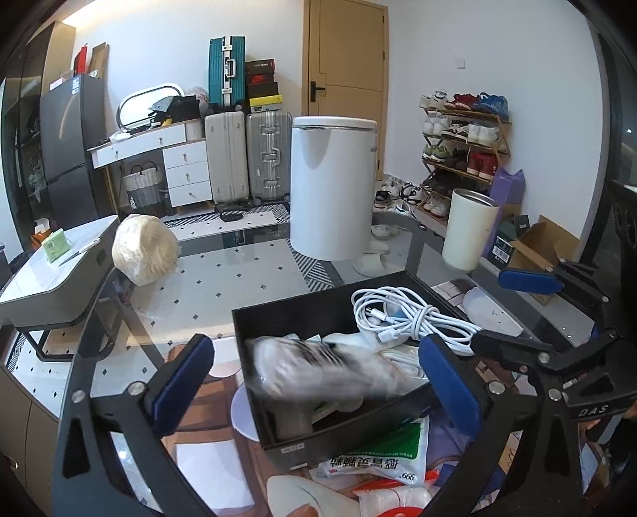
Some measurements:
What's the minimum gripper opening that fits around the tall white bin at x=333, y=171?
A) 5.1 inches B) 7.6 inches
A
Looking at this photo, is the dark box at x=323, y=313 or the white plush toy at x=144, y=245 farther from where the picture was taken?
A) the dark box B) the white plush toy
B
